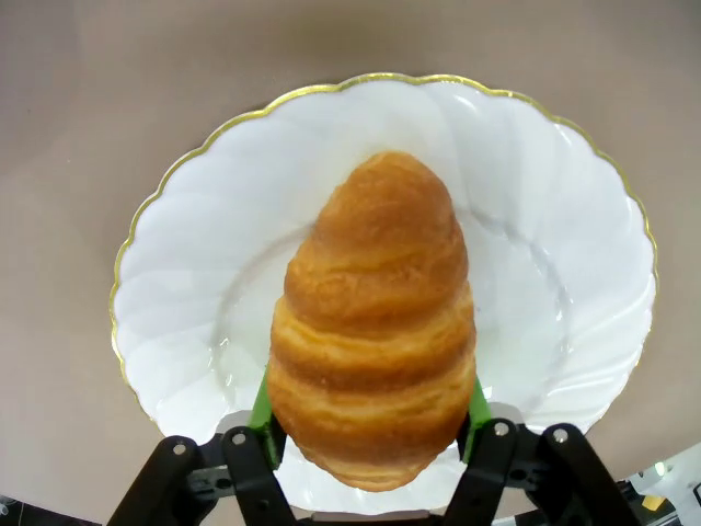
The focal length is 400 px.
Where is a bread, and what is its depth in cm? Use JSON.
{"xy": [374, 330], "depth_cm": 9.2}
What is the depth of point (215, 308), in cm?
13.1
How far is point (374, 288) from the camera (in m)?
0.090
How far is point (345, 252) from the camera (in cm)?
9.0
